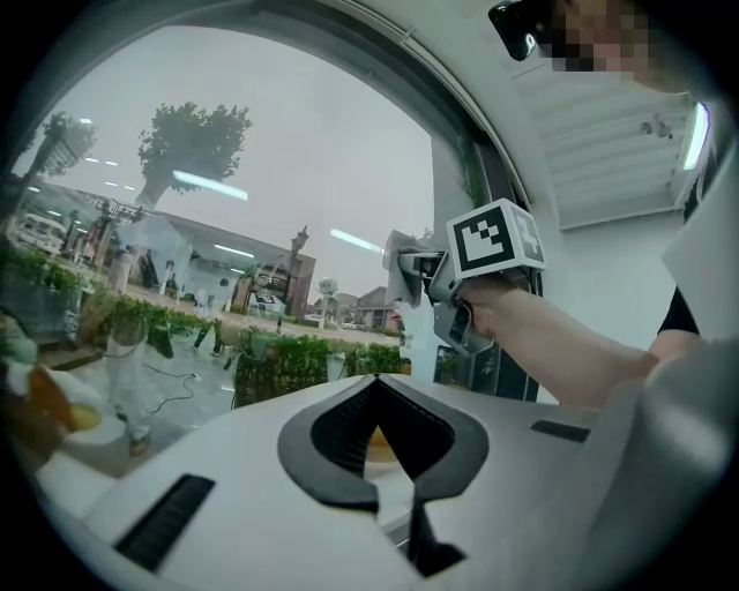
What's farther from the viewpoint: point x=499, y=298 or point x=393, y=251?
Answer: Point x=393, y=251
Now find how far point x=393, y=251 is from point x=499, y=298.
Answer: Roughly 171 mm
